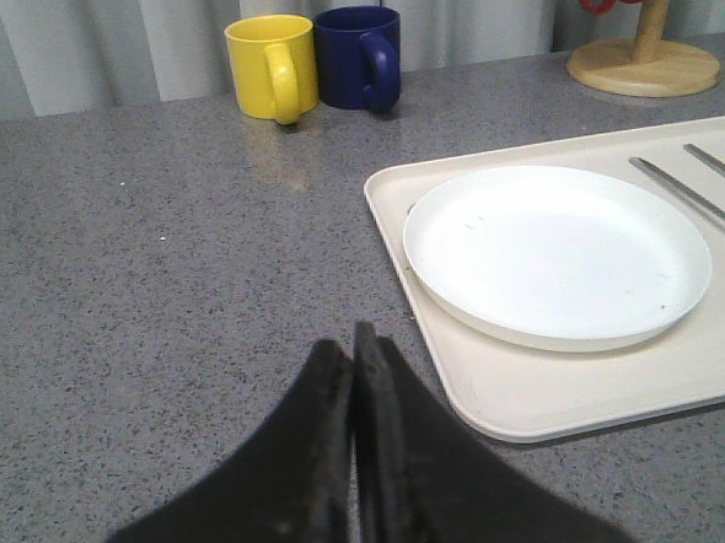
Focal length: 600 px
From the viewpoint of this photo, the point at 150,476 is 291 mm away.
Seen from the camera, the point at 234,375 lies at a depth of 336 mm.
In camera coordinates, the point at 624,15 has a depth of 704 mm.
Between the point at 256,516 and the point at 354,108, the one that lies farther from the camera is the point at 354,108.
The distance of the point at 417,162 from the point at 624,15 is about 382 mm.
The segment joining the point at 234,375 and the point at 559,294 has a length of 198 mm.
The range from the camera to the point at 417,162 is 516 mm.
